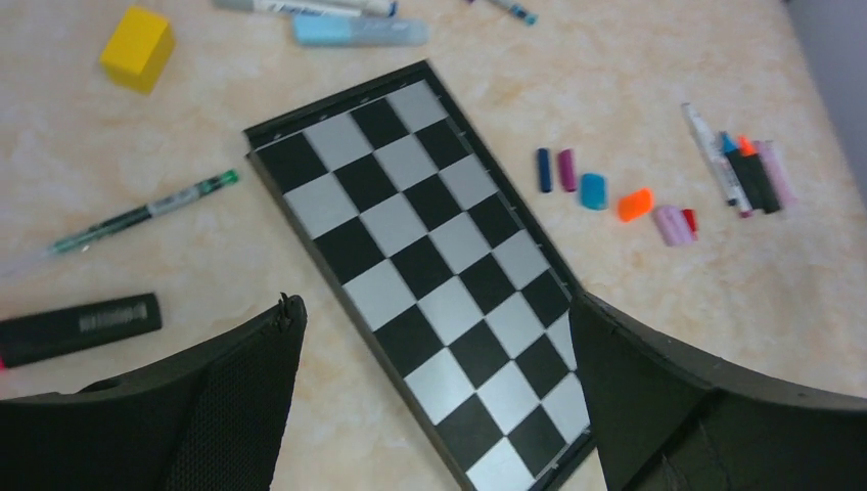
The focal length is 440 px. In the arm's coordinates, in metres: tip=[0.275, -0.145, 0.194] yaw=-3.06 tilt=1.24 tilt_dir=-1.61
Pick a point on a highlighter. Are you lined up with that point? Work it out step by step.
Highlighter: pixel (320, 31)
Spot straight below the gripper: (350, 355)
Offset right in the image ≈ -0.048 m
Offset up in the image ≈ 0.256 m
Image right, in the arm's axes = (cos(yaw), sin(yaw)) = (cos(-3.06), sin(-3.06)) = (-0.997, -0.082)
Image up, in the arm's axes = (-sin(yaw), cos(yaw)) = (0.082, -0.997)
Move = offset right × image right + offset up × image up = -0.048 × (-0.997, -0.082) + 0.256 × (0.082, -0.997) = (0.069, -0.251) m
New position = tip + move = (0.275, -0.145) + (0.069, -0.251) = (0.344, -0.396) m
Distance to move = √(0.069² + (-0.251)²) = 0.260 m
Lined up (within 0.02 m)? 0.260 ≥ 0.02, so no
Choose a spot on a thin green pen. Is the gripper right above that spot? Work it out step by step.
Thin green pen: pixel (74, 242)
Spot straight below the gripper: (350, 355)
Offset right in the image ≈ -0.175 m
Offset up in the image ≈ 0.058 m
Image right, in the arm's axes = (cos(yaw), sin(yaw)) = (cos(-3.06), sin(-3.06)) = (-0.997, -0.082)
Image up, in the arm's axes = (-sin(yaw), cos(yaw)) = (0.082, -0.997)
Move = offset right × image right + offset up × image up = -0.175 × (-0.997, -0.082) + 0.058 × (0.082, -0.997) = (0.179, -0.043) m
New position = tip + move = (0.275, -0.145) + (0.179, -0.043) = (0.454, -0.188) m
Distance to move = √(0.179² + (-0.043)²) = 0.184 m
Lined up (within 0.02 m)? 0.184 ≥ 0.02, so no
